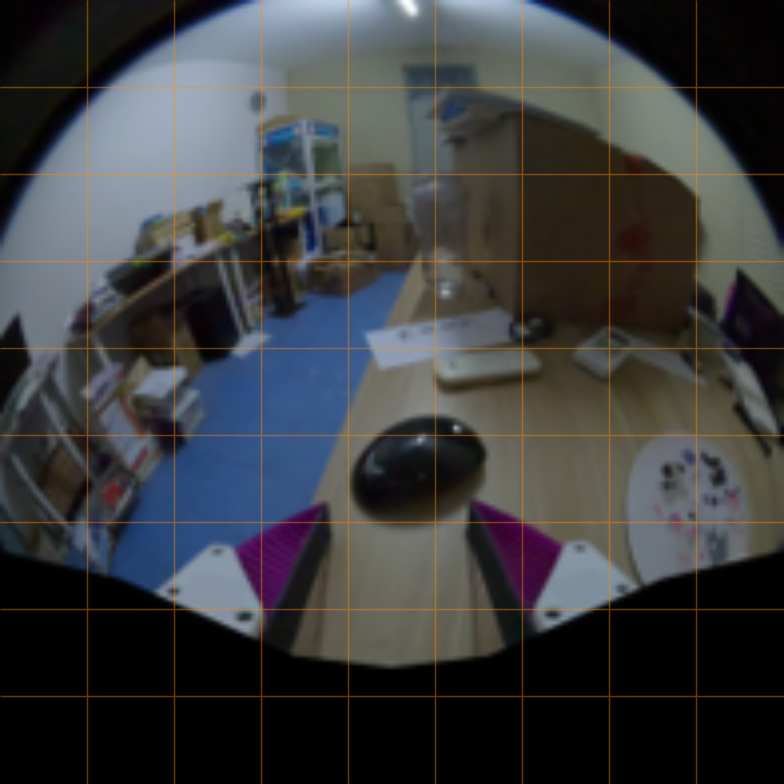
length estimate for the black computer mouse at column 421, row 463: 9.3 centimetres
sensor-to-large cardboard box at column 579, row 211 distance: 30.1 centimetres
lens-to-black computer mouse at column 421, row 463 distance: 20.9 centimetres
